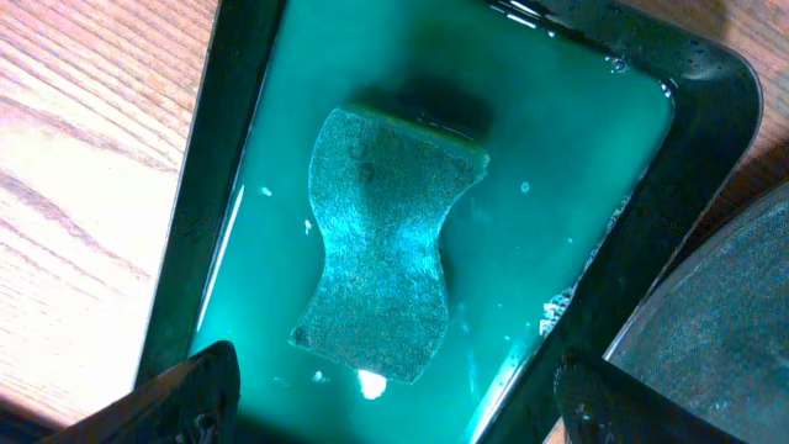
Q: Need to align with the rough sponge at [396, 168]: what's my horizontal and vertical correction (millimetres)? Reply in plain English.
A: To face the rough sponge head-on, the hand should translate 0 millimeters right and 22 millimeters up.
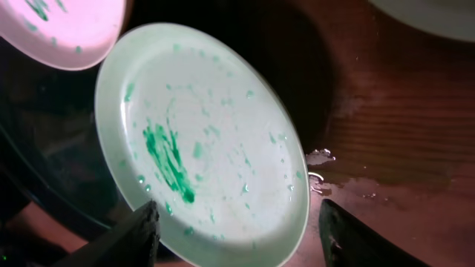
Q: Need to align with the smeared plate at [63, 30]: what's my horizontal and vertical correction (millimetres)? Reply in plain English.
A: To face the smeared plate at [63, 30] head-on, the hand should translate 147 millimeters left and 66 millimeters up.
